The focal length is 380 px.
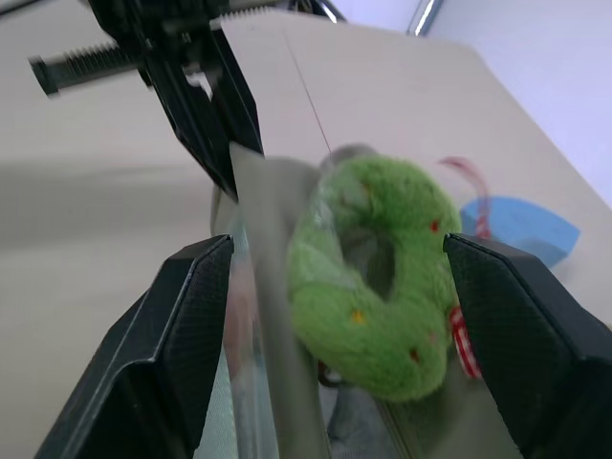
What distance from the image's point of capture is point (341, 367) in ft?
0.331

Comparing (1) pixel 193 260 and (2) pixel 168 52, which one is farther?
(2) pixel 168 52

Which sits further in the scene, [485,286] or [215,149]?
[215,149]

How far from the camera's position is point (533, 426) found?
66 mm

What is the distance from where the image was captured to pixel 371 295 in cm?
10.9

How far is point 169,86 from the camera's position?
15.0cm

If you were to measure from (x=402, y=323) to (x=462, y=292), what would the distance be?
0.020 meters

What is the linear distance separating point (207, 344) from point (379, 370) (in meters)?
0.048

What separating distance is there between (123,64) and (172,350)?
14.3cm

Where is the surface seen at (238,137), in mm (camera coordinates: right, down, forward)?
(-26, -39, 159)

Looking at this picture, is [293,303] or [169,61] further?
[169,61]

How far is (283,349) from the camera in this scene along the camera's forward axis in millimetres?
103

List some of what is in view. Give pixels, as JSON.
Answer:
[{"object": "fuzzy ring-shaped green plush keychain", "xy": [379, 268]}]

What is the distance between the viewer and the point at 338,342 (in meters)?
0.100

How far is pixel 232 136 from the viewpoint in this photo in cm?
16.0

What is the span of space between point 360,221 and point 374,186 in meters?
0.012

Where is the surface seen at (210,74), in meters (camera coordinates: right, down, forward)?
(-0.039, -0.067, 0.162)

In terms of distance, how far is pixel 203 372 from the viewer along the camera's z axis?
72mm
